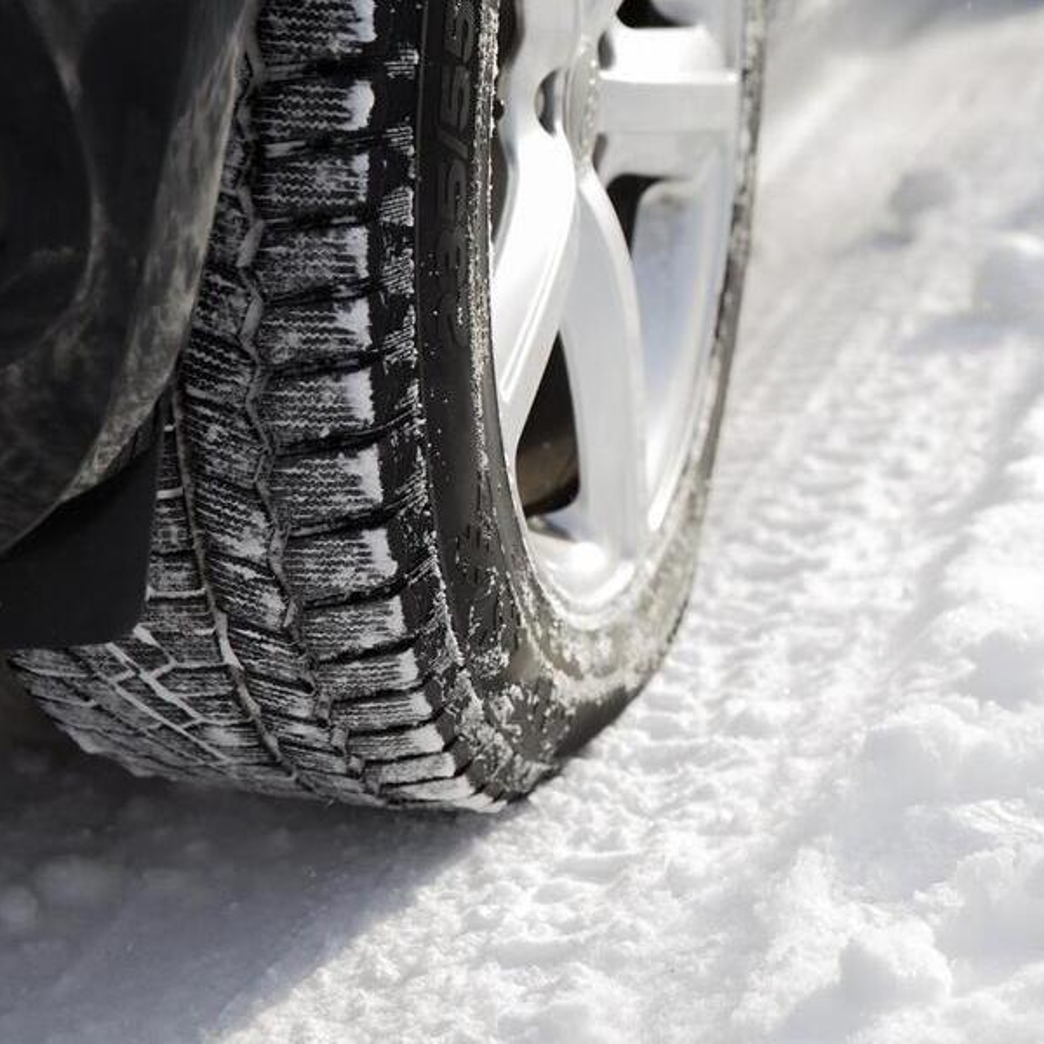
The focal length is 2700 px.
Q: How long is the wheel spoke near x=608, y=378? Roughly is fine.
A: Approximately 162 mm.
